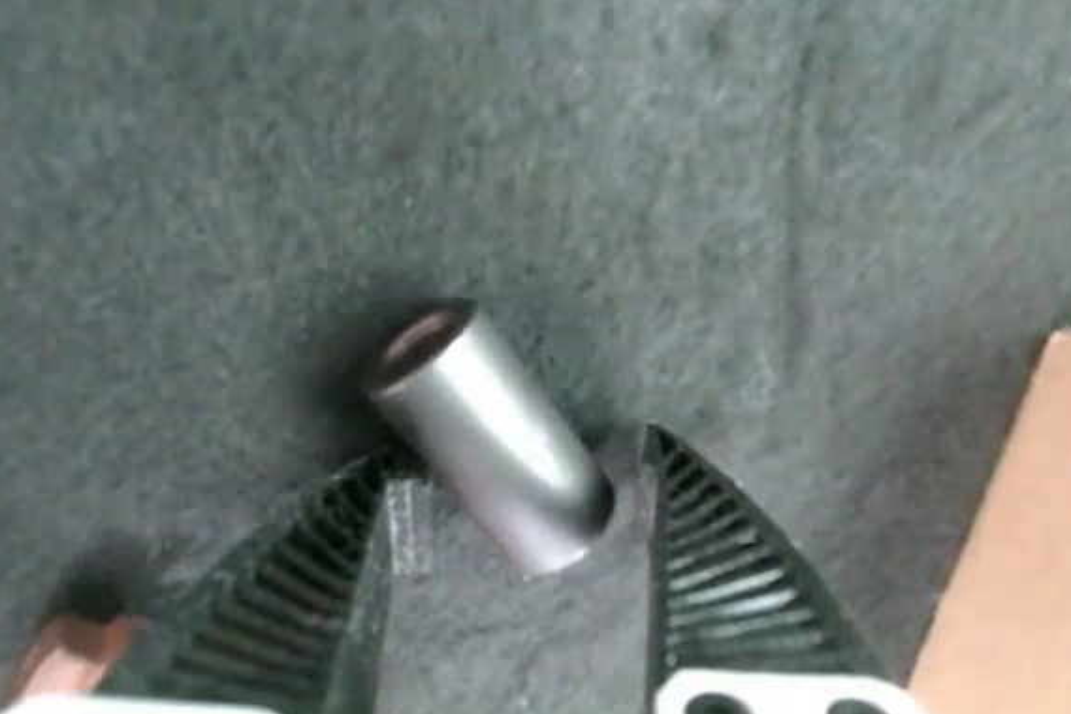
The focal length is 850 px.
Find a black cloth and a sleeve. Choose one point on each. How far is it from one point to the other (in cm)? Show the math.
Black cloth: at (175, 102), depth ≈ 11.3 cm
Sleeve: at (490, 434), depth ≈ 11.4 cm
Difference in the image plane ≈ 6.0 cm
Depth difference = 11.4 − 11.3 = 0.1 cm
Distance = √(difference in the image plane² + depth difference²) = √(6.0² + 0.1²) = 6.0 cm
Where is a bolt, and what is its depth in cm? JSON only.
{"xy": [70, 649], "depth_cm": 11.9}
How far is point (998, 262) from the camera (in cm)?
15.7
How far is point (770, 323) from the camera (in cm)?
14.7
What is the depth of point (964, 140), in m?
0.148
